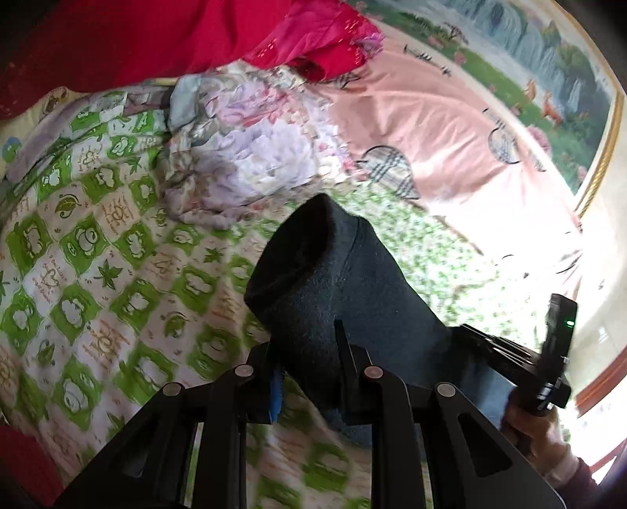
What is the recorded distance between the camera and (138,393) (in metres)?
0.118

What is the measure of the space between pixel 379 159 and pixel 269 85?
13.50 inches

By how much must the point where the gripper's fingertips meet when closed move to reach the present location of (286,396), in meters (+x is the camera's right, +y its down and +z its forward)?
(-0.017, 0.072, 0.042)

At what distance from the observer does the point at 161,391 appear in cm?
6.1

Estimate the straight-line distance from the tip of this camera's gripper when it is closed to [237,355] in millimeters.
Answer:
84

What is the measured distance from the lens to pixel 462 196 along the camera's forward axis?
52.5cm

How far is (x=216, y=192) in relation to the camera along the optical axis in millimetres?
279

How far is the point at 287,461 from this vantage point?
13.5 centimetres

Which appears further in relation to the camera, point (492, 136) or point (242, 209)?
point (492, 136)

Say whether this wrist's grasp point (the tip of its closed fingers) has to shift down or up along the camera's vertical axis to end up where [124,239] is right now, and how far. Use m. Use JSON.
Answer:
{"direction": "up", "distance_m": 0.058}

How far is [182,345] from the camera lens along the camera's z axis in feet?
0.525

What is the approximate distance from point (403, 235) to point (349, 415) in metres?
0.475

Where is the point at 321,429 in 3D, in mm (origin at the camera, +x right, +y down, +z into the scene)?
(11, 135, 163)

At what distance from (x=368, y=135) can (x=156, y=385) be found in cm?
62.6

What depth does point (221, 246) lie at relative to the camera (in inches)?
9.89

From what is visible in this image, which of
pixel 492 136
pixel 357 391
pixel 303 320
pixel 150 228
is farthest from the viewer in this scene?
pixel 492 136

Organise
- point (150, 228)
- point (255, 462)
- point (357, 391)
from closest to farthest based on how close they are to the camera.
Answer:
point (357, 391) → point (255, 462) → point (150, 228)

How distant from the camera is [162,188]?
0.232 m

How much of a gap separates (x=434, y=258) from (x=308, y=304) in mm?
474

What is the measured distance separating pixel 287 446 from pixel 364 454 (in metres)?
0.072

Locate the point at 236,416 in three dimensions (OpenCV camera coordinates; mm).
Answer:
(-20, 43, 56)

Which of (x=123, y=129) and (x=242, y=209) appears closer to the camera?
(x=123, y=129)

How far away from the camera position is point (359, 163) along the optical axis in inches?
22.34

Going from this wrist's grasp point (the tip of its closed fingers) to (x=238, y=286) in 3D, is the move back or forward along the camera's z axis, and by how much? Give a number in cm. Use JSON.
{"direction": "forward", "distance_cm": 9.8}

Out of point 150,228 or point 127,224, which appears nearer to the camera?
point 127,224

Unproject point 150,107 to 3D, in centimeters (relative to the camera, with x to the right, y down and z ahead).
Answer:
(-20.8, -20.6, 21.8)

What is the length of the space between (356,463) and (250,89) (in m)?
0.437
